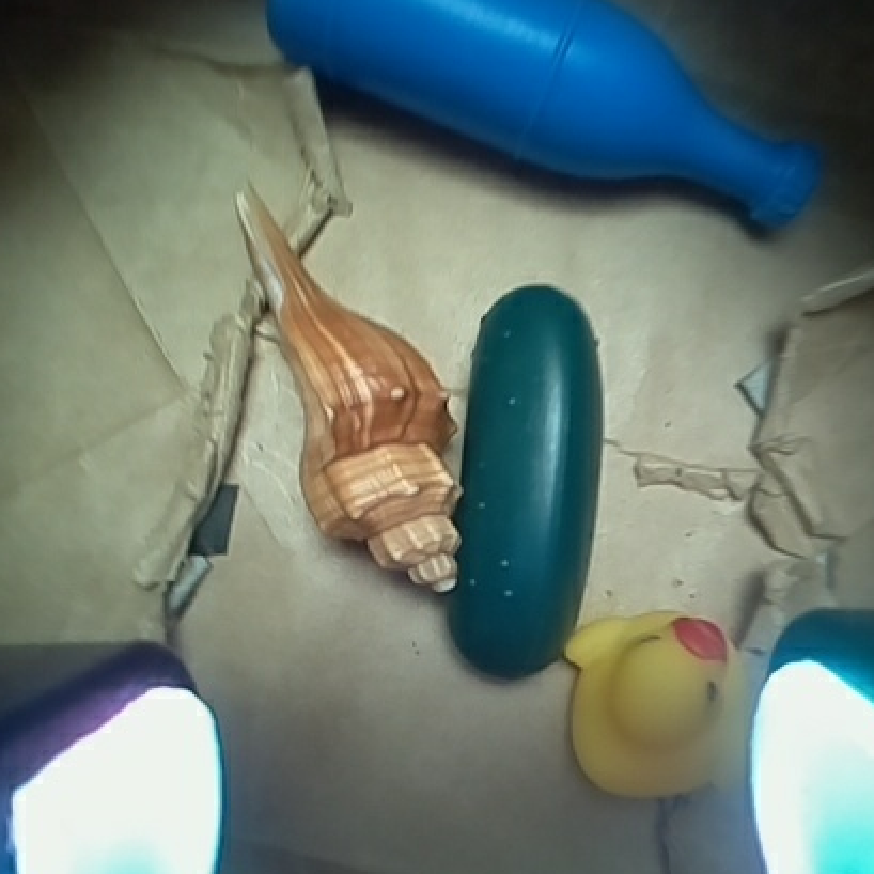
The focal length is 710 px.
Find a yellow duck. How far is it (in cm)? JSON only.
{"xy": [661, 693], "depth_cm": 12.1}
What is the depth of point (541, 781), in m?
0.139
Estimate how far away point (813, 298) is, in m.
0.148
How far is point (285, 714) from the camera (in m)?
0.135
